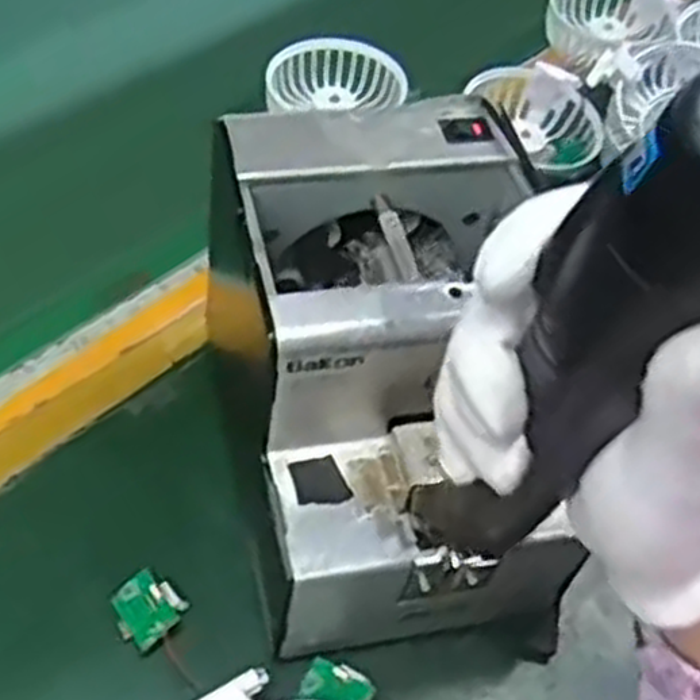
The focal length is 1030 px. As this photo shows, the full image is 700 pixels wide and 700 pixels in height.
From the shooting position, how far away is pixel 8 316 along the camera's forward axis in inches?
22.63

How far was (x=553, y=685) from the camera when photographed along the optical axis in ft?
1.438

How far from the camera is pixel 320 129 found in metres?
0.413

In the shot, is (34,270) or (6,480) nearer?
(6,480)

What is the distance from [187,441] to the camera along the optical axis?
49.3 centimetres

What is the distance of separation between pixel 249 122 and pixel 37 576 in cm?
21.0

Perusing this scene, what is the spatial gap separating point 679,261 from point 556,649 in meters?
0.282

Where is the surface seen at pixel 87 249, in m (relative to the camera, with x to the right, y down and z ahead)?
(-0.147, -0.056, 0.573)

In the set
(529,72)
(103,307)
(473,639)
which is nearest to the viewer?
(473,639)

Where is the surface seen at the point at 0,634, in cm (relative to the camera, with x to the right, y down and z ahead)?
(-14.3, 11.6, 42.4)

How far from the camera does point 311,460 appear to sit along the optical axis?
1.318 feet

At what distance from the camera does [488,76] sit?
0.632 meters

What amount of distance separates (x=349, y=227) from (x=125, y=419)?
0.149 m

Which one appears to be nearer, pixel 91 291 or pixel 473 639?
pixel 473 639

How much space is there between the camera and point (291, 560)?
1.246 ft

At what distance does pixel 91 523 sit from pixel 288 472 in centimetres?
11.2

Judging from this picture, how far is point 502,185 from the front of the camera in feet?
1.410

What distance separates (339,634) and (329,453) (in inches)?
3.33

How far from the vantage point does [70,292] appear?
1.884ft

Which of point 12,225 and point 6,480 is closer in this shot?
point 6,480

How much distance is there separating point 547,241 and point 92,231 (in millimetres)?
380

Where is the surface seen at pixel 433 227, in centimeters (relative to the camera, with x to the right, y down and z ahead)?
(3.6, -5.4, 45.3)

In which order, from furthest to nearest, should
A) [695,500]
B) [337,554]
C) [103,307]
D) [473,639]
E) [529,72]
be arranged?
1. [529,72]
2. [103,307]
3. [473,639]
4. [337,554]
5. [695,500]
